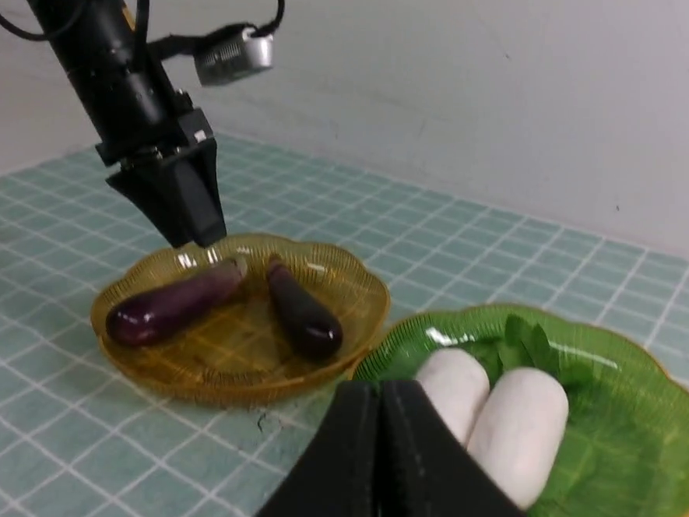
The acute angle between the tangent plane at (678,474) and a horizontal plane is 49°.
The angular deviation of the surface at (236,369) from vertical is 83°.
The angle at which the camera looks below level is 28°.
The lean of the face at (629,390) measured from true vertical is 41°.
